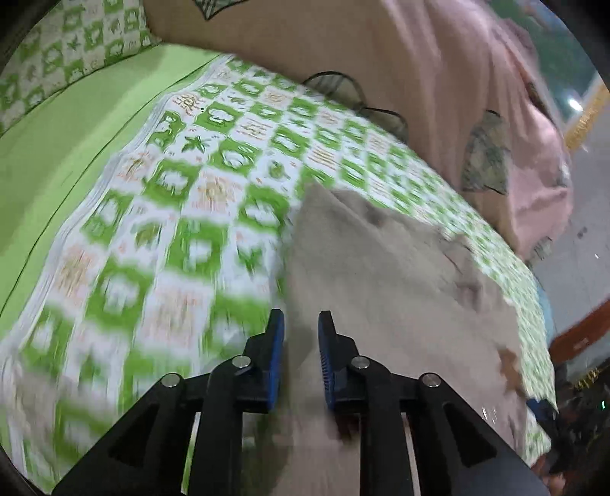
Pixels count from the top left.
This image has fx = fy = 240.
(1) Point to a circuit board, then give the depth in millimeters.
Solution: No circuit board in view, so I can't say.
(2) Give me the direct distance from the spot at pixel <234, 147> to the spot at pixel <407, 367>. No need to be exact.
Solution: My estimate is 255 millimeters.
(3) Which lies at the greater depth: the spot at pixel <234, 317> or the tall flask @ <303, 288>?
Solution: I'd need a view that shows the tall flask, and this one doesn't.
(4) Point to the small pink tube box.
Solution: No small pink tube box in view, so I can't say.
